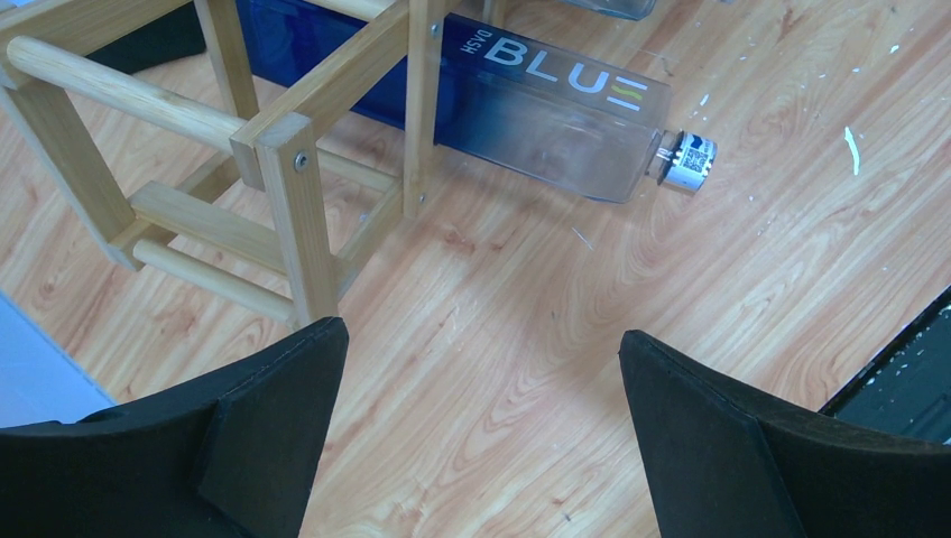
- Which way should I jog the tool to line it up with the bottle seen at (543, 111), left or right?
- right
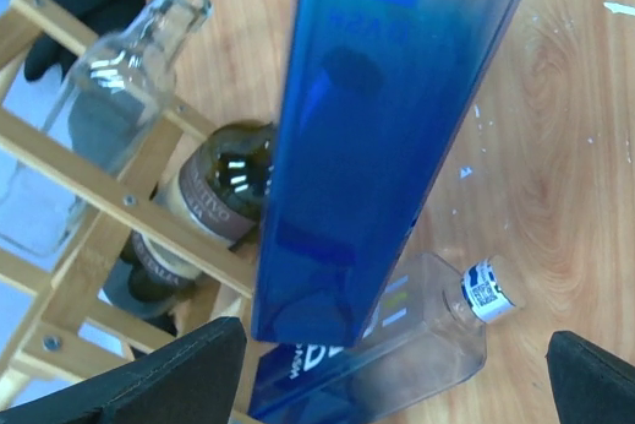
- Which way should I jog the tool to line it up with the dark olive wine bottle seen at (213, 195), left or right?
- left
